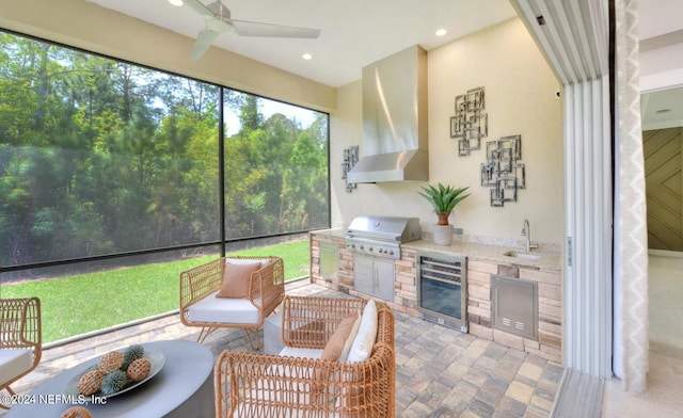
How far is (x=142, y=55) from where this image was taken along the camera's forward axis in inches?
108

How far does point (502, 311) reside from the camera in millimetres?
2430

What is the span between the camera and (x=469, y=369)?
82.5 inches

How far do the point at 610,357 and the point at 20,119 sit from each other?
4834 mm

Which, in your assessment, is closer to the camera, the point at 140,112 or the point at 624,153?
the point at 624,153

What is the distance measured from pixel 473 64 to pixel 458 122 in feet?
2.07

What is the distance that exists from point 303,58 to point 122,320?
12.0 feet

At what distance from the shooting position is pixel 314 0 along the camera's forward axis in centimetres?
249

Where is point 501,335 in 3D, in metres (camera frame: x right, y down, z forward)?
(1.41, 1.12, 2.45)

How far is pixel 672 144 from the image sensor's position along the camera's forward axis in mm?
5270

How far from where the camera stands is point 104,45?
2.51 m

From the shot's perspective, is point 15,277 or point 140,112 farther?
point 140,112

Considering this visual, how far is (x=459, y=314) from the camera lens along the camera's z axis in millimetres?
2662

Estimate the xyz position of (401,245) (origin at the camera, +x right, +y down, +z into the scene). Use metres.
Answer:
(0.68, 0.41, 3.10)

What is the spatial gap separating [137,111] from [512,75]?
12.7ft

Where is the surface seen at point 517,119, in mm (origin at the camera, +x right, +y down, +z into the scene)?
(1791, -909, 2820)

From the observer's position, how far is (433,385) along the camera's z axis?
1.92 m

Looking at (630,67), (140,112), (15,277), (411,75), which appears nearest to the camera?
(630,67)

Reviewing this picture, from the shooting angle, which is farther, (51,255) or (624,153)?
(51,255)

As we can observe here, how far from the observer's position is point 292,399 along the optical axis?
112 cm

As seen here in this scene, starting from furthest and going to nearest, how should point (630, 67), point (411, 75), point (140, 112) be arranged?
point (411, 75)
point (140, 112)
point (630, 67)

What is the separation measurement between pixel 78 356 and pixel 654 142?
367 inches

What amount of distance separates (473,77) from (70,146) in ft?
13.4
